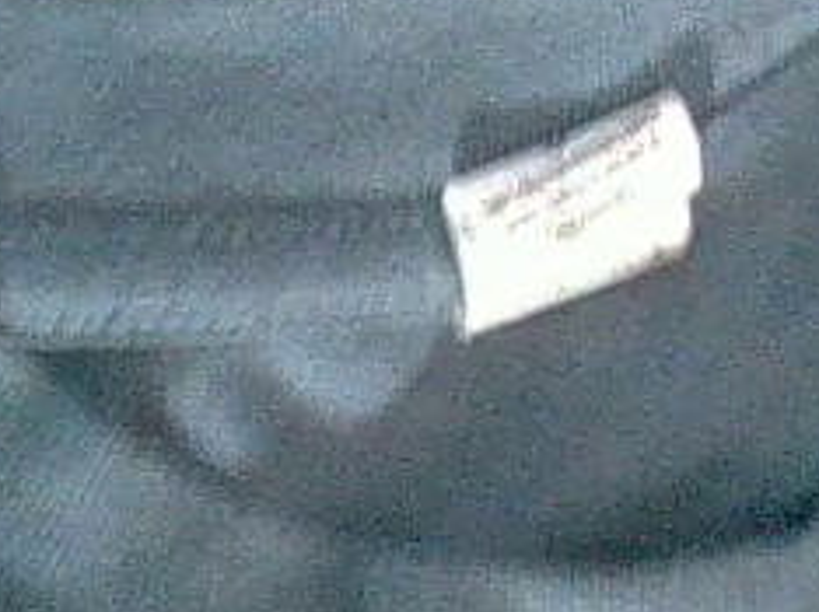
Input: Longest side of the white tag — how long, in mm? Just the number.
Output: 26
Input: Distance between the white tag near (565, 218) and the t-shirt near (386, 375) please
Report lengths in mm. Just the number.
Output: 23
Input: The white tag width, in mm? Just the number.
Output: 16
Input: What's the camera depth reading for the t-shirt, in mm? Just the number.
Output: 137
